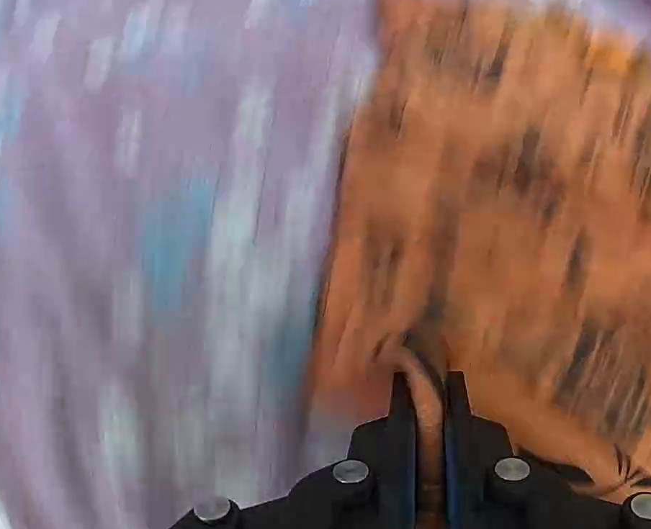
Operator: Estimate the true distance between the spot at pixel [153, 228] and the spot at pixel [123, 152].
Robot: My estimate is 6.0 centimeters.
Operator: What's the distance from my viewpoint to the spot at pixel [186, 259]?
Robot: Depth: 21.2 centimeters.
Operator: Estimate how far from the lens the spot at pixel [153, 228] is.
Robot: Around 21.8 centimeters.
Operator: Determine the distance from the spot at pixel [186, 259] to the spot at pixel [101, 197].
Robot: They're about 6.8 centimeters apart.
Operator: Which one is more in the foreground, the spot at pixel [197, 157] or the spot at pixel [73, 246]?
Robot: The spot at pixel [73, 246].
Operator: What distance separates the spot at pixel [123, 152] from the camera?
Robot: About 23.8 centimeters from the camera.
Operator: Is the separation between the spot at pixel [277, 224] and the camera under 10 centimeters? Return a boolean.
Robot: false
